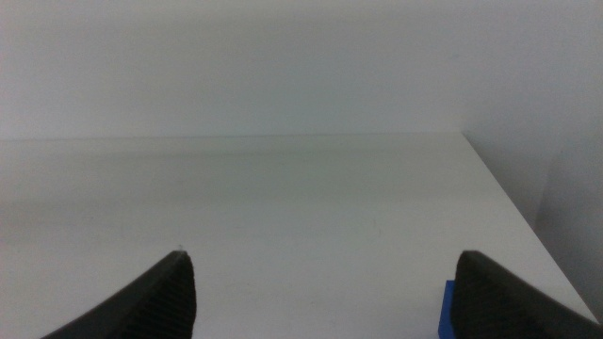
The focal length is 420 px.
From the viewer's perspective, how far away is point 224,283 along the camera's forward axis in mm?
372

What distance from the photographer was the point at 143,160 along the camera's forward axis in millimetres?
600

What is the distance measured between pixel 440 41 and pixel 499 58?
8.8 cm

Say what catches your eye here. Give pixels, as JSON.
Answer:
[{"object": "blue cube", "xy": [447, 305]}]

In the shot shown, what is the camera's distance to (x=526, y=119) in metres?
0.63

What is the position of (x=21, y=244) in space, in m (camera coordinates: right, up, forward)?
(-0.277, -0.074, 0.432)

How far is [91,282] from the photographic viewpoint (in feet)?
1.24

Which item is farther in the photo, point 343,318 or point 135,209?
point 135,209

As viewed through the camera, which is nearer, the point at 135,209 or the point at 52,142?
the point at 135,209

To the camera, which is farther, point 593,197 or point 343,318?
point 593,197

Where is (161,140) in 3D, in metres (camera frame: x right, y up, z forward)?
(-0.207, 0.048, 0.659)

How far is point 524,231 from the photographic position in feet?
1.40

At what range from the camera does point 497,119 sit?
63.5cm

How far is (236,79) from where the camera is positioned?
61.6cm

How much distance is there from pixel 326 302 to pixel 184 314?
0.835ft

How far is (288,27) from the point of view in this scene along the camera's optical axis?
580 millimetres

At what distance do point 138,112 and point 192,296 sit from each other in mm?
580

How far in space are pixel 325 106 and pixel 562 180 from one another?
367mm
